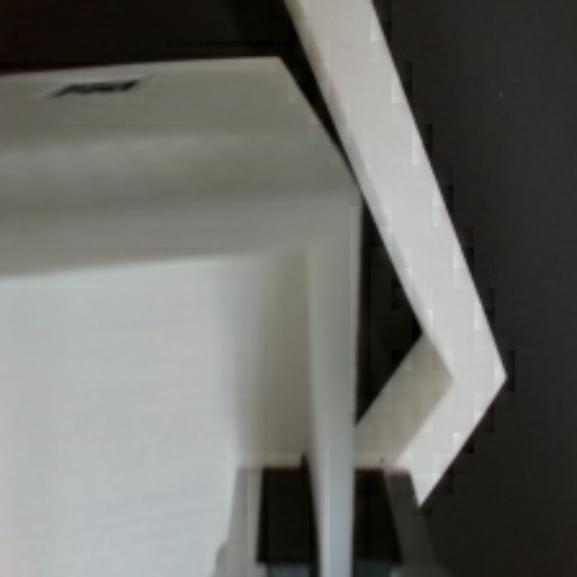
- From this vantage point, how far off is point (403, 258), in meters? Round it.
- 0.17m, roughly.
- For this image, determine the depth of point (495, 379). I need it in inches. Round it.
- I'd say 7in.
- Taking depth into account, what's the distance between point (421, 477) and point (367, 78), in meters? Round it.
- It's about 0.11m.
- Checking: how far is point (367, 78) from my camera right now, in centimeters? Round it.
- Depth: 15cm.
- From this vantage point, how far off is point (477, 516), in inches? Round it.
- Roughly 9in from the viewpoint.
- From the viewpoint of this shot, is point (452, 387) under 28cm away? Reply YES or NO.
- YES
